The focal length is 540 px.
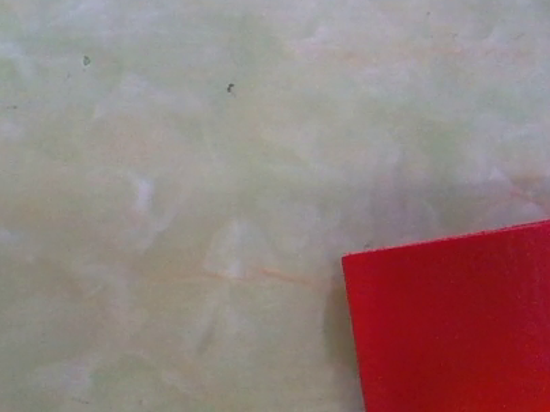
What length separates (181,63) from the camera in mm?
110

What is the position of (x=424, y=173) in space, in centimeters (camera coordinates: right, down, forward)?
(3.3, -0.7, 12.1)

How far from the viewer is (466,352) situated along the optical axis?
94 mm

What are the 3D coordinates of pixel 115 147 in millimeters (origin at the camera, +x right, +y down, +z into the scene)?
(-31, -11, 104)

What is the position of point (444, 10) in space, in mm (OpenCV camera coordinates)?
(40, -46, 130)

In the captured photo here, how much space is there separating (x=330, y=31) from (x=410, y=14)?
21 mm

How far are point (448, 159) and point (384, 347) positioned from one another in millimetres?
51

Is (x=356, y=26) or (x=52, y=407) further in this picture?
(x=356, y=26)

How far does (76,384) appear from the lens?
0.309ft

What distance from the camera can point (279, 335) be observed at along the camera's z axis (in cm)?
10.6

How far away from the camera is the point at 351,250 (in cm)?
11.3

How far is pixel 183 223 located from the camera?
0.343 ft

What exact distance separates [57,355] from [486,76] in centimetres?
11.2

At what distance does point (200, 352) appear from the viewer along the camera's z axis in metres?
0.101

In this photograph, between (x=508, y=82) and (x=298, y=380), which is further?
(x=508, y=82)

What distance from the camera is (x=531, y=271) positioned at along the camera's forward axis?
0.099m

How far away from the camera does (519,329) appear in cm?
9.7

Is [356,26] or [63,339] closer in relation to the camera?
[63,339]

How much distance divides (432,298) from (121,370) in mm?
58

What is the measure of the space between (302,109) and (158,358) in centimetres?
5.9

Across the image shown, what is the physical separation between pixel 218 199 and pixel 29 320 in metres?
0.042
